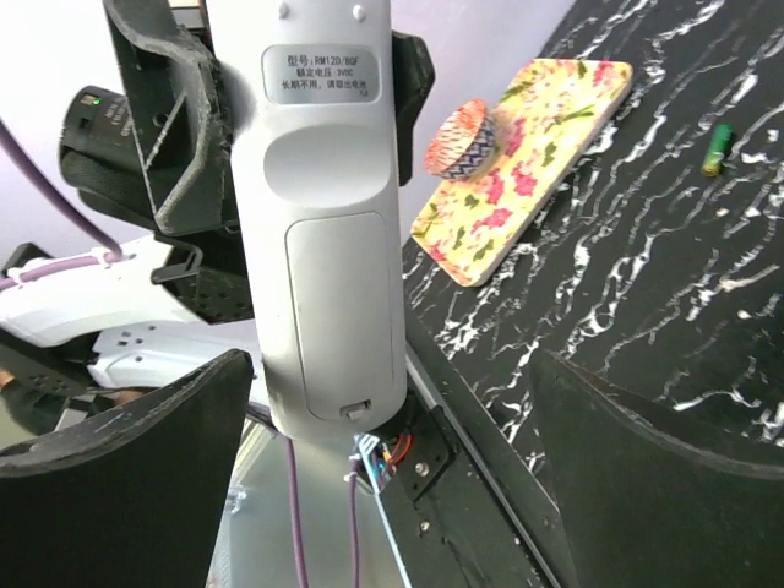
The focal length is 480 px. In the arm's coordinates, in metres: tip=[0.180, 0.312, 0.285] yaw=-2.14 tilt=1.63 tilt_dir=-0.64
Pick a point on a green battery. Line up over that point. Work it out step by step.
Green battery: at (723, 135)
Going straight down, the gripper lands at: (391, 361)
Offset right in the image ≈ 0.128 m
Offset up in the image ≈ 0.277 m
Image right, in the arm's axes = (cos(yaw), sin(yaw)) = (cos(-2.14), sin(-2.14)) = (-0.539, -0.842)
Image up, in the arm's axes = (-sin(yaw), cos(yaw)) = (0.842, -0.539)
Move = offset right × image right + offset up × image up = 0.128 × (-0.539, -0.842) + 0.277 × (0.842, -0.539) = (0.164, -0.257) m
Target = tip + move = (0.180, 0.312) + (0.164, -0.257) = (0.344, 0.055) m
Length of the move = √(0.164² + (-0.257)²) = 0.305 m
Lined up before moving (within 0.02 m)? 0.305 ≥ 0.02, so no
